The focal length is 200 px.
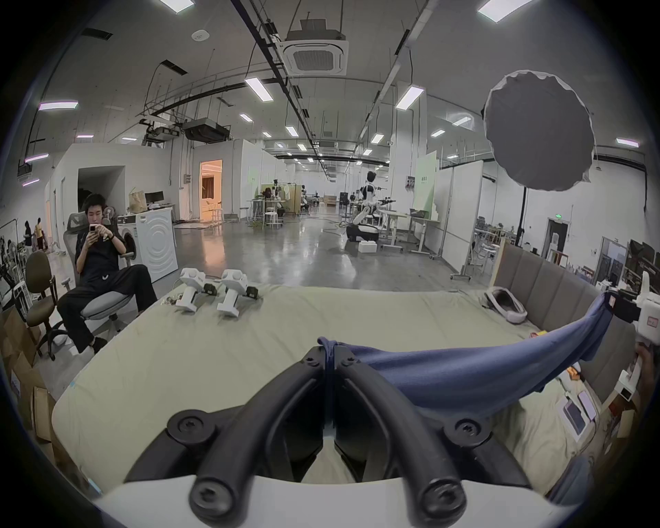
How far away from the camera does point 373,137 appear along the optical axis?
579.3 cm

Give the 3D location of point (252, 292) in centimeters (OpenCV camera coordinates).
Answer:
(-34.9, 12.4, 83.6)

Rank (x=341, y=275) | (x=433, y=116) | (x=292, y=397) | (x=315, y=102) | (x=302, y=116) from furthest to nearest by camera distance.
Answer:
(x=302, y=116) → (x=315, y=102) → (x=433, y=116) → (x=341, y=275) → (x=292, y=397)

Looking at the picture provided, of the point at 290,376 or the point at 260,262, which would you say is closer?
the point at 290,376

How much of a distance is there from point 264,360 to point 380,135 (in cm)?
741.1

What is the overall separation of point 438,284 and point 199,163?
26.325 feet

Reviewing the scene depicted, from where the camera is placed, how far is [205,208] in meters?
6.14

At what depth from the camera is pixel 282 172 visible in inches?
263.78

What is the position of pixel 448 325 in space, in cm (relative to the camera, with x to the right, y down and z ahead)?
(52.3, 26.3, 73.1)

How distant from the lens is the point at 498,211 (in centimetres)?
631.7

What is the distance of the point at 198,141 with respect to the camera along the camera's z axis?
4800mm

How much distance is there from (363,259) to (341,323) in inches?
96.64

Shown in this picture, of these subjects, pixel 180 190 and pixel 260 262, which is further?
pixel 180 190

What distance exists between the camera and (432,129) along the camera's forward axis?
520.7 cm

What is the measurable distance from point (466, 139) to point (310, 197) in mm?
6714

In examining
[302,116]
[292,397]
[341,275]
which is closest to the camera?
[292,397]

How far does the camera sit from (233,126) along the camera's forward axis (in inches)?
210.25

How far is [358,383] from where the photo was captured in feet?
0.24

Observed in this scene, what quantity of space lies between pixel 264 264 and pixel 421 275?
88.34 inches

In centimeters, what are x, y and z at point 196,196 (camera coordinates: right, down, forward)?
(-487.3, -253.2, 580.3)

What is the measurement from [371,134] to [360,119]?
734 millimetres

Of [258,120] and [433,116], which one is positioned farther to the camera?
[258,120]

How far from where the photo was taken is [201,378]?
0.41m
